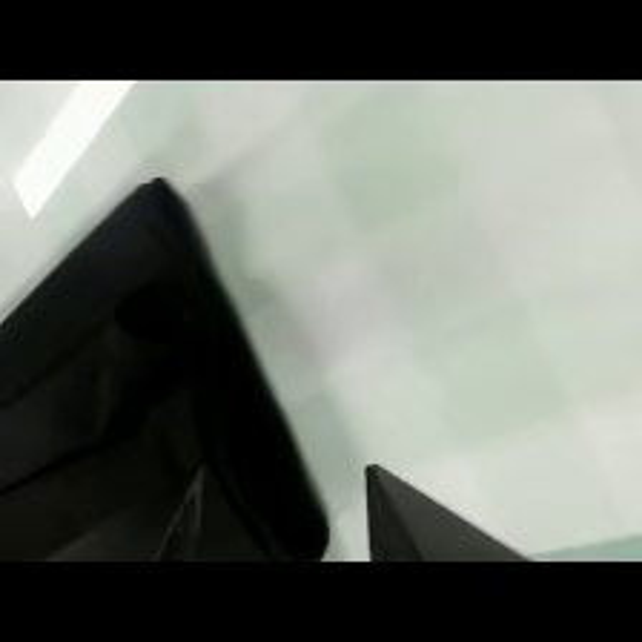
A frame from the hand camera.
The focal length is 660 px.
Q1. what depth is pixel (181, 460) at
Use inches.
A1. 12.2in

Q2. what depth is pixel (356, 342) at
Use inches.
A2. 9.7in

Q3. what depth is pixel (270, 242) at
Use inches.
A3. 10.3in

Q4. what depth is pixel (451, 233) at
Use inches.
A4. 8.5in

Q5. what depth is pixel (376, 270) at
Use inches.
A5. 9.2in

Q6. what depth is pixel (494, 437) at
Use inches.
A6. 8.7in

